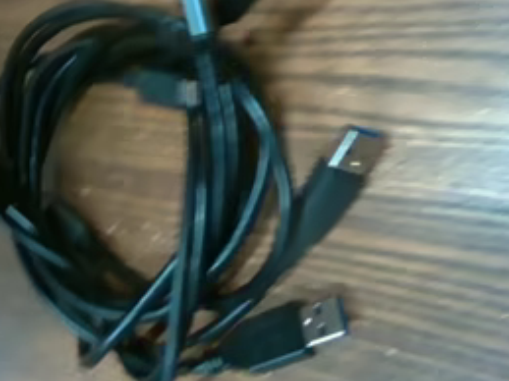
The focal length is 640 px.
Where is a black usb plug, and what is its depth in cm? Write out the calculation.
Location: (278, 338)
Opposite edges: (272, 308), (291, 362)
Size in pixels = sqrt((291 - 272)^2 + (362 - 308)^2) = 57 px
True size: about 1.7 cm
Distance from the camera = focal length * true size / size in pixels = 640 * 1.7 / 57 = 19.1 cm
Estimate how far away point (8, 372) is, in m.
0.27
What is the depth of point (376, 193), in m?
0.19
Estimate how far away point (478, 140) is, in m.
0.17
